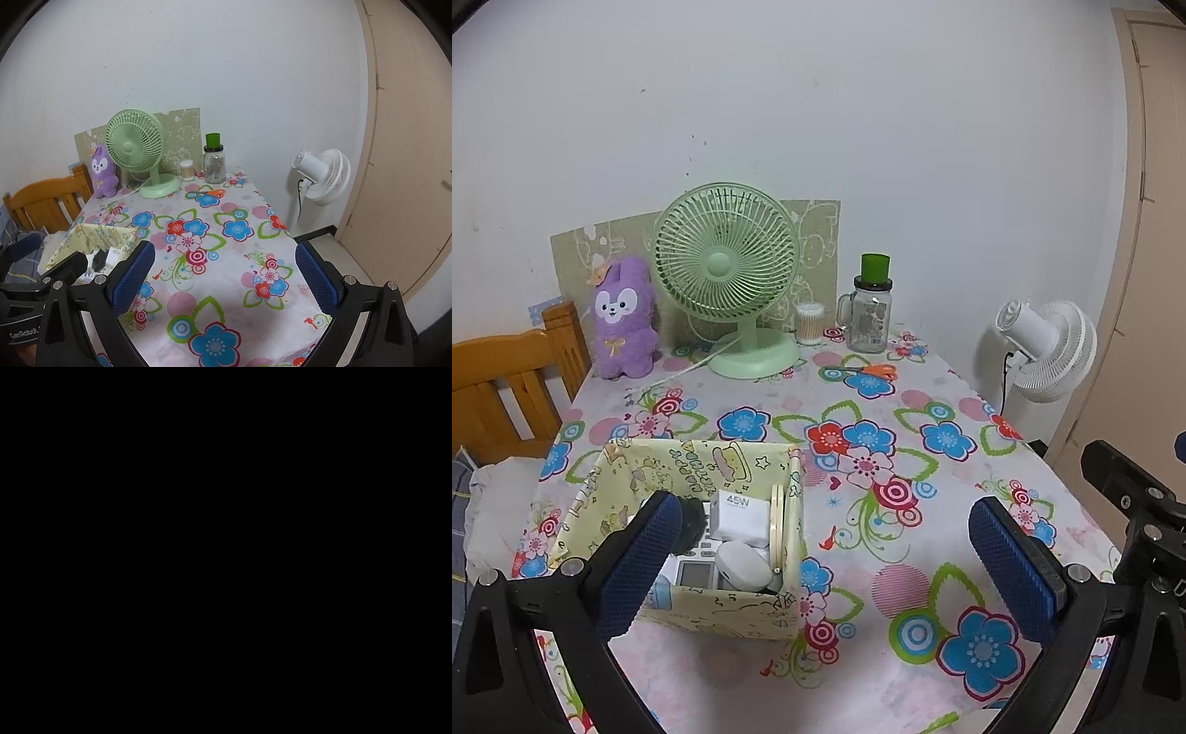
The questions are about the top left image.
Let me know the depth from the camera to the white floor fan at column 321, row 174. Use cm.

It's roughly 69.4 cm from the lens.

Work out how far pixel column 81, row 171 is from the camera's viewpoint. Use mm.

About 579 mm.

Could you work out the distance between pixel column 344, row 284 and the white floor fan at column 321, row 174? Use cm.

Just about 75.0 cm.

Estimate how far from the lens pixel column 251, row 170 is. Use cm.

83.6 cm or so.

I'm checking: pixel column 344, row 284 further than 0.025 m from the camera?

yep

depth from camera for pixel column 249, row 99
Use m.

I'd estimate 0.660 m.

